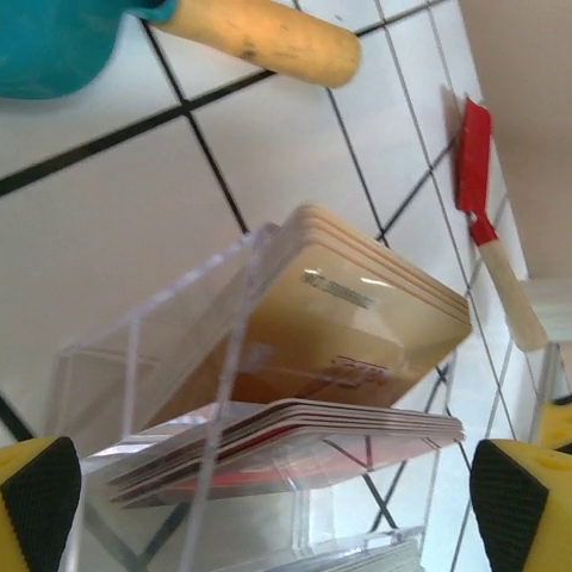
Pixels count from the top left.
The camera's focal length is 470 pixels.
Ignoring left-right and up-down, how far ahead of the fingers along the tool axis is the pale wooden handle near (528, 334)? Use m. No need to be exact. 0.24 m.
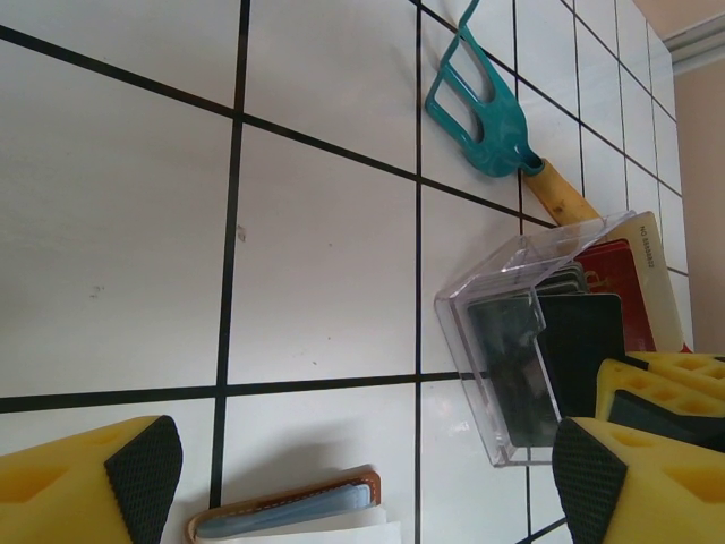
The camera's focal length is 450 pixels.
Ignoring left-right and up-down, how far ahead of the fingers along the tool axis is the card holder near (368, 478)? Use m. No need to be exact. 0.06 m.
